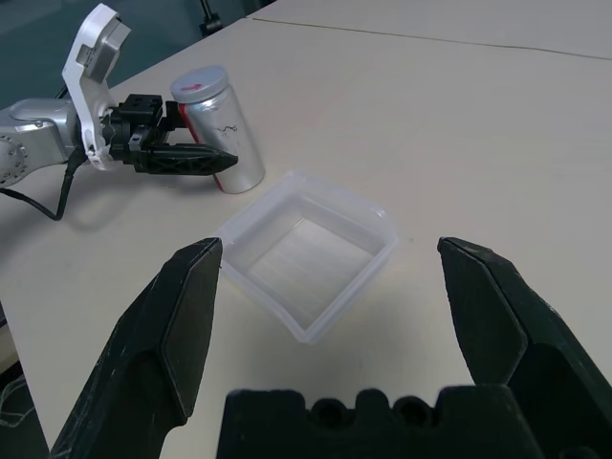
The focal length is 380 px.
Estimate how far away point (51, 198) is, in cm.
50.9
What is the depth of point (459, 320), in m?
0.11
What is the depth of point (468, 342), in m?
0.10
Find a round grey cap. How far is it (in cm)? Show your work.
Pixel: (203, 83)
Edge pixels: (172, 93), (227, 75)
Size in the image = √((227 − 172)² + (93 − 75)²) = 58 px
Real size ≈ 5.3 cm
Distance = focal length × real size ÷ size in the image = 380 × 5.3 ÷ 58 = 34.7 cm
